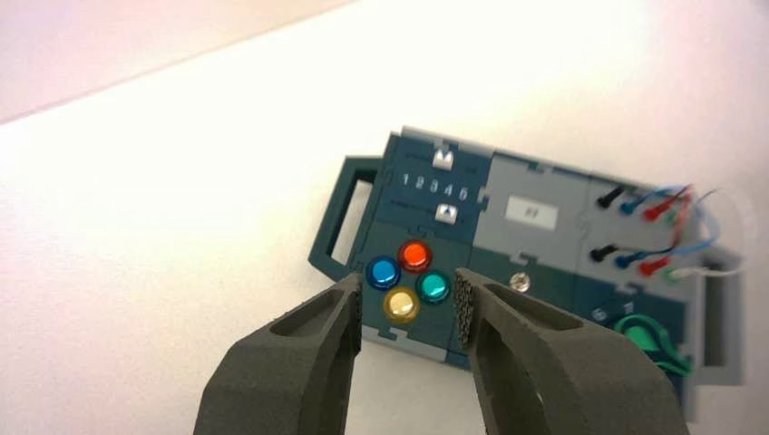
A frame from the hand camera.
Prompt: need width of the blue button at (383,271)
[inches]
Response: 1.2 in

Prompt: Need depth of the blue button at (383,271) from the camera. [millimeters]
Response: 365 mm

